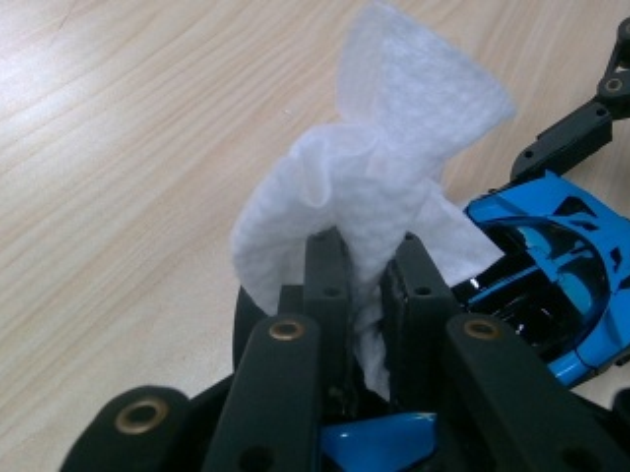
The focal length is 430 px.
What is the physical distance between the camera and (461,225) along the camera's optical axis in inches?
4.23

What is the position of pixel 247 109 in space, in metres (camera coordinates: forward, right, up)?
(0.193, -0.031, 0.057)

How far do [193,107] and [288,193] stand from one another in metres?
0.11

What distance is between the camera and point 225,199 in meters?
0.17

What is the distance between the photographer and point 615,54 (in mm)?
158

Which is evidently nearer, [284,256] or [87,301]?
[284,256]

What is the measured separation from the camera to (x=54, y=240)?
151 millimetres

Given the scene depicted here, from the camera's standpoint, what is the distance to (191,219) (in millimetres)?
160

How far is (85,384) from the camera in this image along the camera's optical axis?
12.8 centimetres

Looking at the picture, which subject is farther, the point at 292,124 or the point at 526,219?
the point at 292,124

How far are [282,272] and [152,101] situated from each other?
0.13 meters

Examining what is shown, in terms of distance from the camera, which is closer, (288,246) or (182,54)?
(288,246)

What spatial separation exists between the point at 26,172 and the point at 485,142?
0.19 metres

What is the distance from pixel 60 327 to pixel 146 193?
0.184ft

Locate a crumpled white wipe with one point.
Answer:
(384, 168)

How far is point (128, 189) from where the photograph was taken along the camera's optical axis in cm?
16.5

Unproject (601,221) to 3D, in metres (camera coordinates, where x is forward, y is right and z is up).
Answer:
(0.150, 0.102, 0.005)

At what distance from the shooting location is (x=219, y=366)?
134mm
